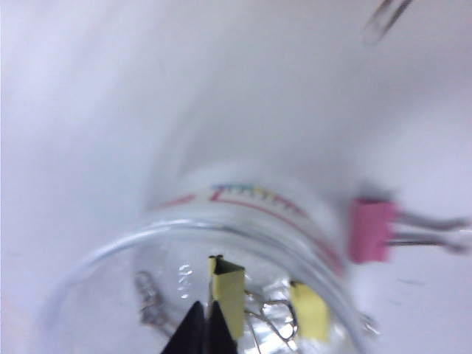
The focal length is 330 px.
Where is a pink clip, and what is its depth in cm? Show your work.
Location: (372, 217)
Endpoints: (368, 261), (374, 200)
Apparent span = √((374 − 368)² + (261 − 200)²) = 61 px
True span ≈ 2.6 cm
Depth = focal length × true span ÷ apparent span = 330 × 2.6 ÷ 61 = 14.1 cm
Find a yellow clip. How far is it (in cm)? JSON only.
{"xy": [226, 283], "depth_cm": 11.7}
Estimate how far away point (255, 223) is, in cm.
14.8
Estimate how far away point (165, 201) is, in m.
0.156
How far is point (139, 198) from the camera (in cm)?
15.8
